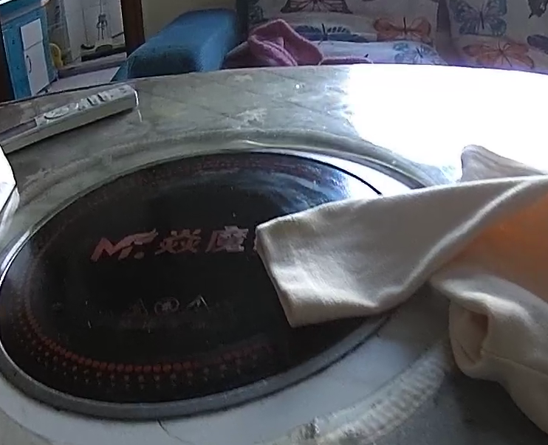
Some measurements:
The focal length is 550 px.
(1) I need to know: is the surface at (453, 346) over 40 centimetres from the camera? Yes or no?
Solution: No
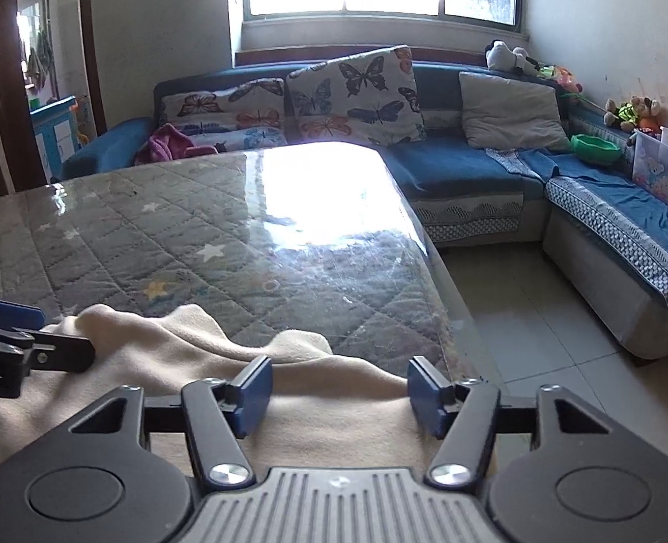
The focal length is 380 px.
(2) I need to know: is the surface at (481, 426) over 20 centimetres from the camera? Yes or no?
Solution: No
